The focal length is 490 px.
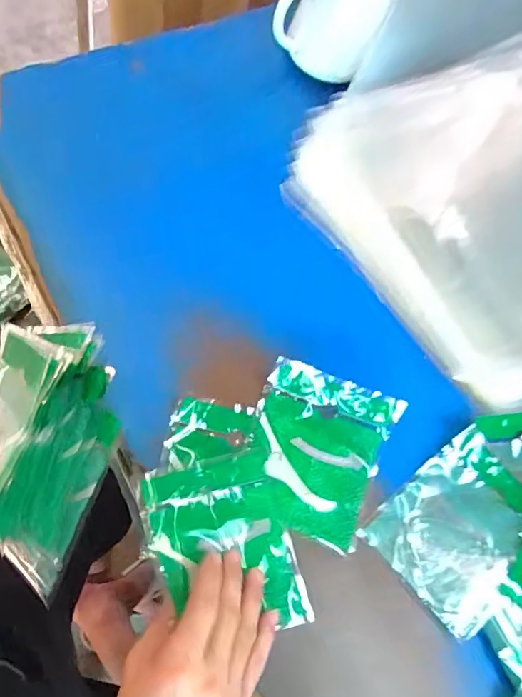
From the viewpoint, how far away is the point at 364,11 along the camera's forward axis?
57.1 centimetres

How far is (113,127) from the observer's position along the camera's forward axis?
569 mm

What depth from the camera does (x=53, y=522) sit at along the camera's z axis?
11.32 inches

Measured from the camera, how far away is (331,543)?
0.385 meters

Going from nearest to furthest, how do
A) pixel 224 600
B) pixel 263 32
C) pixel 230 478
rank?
pixel 224 600 < pixel 230 478 < pixel 263 32

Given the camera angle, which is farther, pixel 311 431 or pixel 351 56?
pixel 351 56

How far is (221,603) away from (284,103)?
0.524m

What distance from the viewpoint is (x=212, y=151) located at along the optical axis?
0.601 metres

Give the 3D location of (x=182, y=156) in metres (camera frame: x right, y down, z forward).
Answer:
(-0.100, -0.197, 0.596)

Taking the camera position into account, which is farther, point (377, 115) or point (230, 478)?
point (377, 115)

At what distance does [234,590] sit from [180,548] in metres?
0.050

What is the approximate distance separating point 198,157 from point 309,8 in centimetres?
15.6

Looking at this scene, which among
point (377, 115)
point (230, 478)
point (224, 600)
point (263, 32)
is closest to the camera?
point (224, 600)

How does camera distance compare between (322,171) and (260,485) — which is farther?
(322,171)

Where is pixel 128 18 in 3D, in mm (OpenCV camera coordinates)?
(-211, -452, 798)

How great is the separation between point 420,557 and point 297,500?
4.25 inches

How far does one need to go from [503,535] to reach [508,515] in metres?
0.018

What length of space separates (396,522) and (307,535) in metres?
0.079

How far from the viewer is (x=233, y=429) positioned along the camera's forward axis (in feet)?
1.334

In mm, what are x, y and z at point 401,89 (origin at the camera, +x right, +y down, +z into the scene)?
(114, -223, 561)

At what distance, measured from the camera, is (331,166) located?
1.840 ft

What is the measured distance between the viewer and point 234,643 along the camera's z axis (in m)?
0.295

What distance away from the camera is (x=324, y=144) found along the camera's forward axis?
1.828 ft
